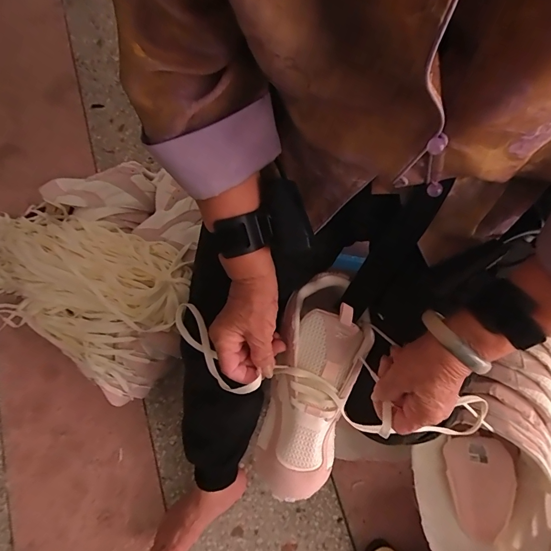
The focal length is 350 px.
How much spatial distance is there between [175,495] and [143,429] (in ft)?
0.46

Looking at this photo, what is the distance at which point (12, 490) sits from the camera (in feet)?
2.24

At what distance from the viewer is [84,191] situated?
2.211 feet

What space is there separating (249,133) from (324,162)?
6.9 centimetres

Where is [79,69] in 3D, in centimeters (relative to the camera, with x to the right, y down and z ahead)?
(-53.2, -55.9, 94.3)

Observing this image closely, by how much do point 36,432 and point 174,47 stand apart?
2.569ft

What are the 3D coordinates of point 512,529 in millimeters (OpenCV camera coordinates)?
(284, 305, 417)

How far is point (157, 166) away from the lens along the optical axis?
2.885ft

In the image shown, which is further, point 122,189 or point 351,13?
point 122,189

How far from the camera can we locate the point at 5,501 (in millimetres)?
677

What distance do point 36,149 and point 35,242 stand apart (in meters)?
0.46

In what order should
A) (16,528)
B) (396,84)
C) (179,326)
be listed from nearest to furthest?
1. (396,84)
2. (179,326)
3. (16,528)

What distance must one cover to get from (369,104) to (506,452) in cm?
48.4

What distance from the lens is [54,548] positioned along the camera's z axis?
654 mm

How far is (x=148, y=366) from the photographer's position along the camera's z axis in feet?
1.96

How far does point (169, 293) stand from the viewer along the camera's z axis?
558mm

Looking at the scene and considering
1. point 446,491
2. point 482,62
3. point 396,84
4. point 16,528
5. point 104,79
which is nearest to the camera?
point 482,62

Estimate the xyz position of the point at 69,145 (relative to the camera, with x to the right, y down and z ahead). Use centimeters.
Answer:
(-58.7, -37.1, 99.2)

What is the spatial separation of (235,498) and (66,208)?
687mm

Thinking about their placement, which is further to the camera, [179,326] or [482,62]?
[179,326]

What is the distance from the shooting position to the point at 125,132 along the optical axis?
876 millimetres

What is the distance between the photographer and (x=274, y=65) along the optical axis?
21.3 cm

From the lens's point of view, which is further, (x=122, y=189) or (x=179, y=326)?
(x=122, y=189)
